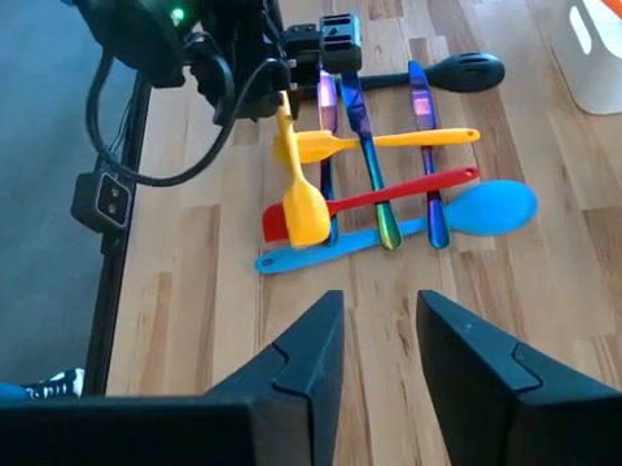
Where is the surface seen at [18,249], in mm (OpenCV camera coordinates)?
(-995, 56, 1507)

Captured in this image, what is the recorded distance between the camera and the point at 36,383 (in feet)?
4.167

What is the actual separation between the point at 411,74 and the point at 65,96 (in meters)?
1.777

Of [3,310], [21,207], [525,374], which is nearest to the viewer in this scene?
[525,374]

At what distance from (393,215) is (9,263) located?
1.550 metres

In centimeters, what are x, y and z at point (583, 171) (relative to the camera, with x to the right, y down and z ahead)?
(27.3, -6.2, 39.5)

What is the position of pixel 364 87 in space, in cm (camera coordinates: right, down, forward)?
(6.2, -16.5, 47.0)

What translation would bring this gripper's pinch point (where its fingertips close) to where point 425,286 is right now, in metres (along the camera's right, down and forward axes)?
(0.085, 0.030, 0.265)

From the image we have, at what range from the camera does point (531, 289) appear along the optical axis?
357 mm

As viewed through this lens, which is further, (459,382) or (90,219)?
(90,219)

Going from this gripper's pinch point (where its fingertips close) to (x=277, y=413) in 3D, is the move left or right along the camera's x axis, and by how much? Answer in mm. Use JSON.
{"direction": "left", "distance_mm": 23}

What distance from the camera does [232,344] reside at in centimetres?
37.9

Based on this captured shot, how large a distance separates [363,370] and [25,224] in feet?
5.229

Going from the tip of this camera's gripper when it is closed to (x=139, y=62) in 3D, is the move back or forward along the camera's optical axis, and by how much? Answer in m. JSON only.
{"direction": "forward", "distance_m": 0.170}

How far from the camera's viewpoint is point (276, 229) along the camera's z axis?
0.394 meters

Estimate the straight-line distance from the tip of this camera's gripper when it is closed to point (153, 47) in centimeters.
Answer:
23.2

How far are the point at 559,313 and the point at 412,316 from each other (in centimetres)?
12.7

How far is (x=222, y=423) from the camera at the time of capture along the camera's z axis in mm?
35

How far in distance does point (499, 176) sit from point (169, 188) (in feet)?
1.128

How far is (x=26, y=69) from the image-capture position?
6.204 ft

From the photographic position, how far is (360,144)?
0.416 m

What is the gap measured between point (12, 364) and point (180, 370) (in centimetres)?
127.0

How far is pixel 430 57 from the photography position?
48.2cm

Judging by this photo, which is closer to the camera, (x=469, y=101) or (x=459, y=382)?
(x=459, y=382)

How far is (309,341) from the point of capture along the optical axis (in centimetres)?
7.5

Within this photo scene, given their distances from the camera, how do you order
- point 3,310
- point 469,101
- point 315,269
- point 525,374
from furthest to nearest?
point 3,310 → point 469,101 → point 315,269 → point 525,374

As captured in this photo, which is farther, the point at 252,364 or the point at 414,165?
the point at 414,165
